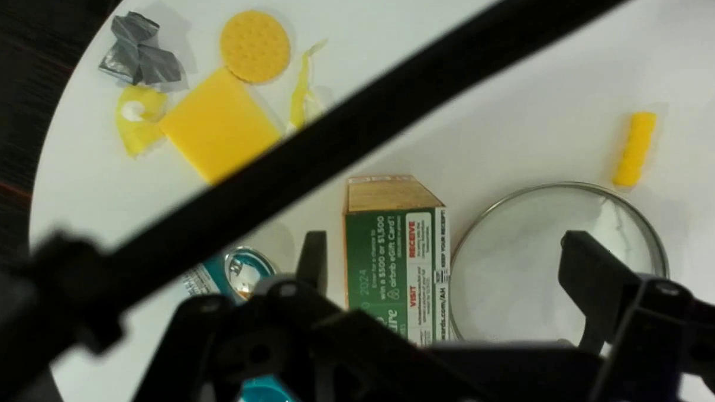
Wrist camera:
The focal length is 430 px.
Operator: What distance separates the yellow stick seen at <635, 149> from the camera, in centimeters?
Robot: 31.0
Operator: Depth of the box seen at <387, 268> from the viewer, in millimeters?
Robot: 209
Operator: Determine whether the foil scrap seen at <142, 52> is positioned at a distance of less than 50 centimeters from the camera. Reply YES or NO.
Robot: YES
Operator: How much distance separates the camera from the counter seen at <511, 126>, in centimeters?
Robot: 31.6
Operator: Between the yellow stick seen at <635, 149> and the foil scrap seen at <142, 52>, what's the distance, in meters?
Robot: 0.349
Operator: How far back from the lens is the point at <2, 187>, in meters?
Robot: 1.053
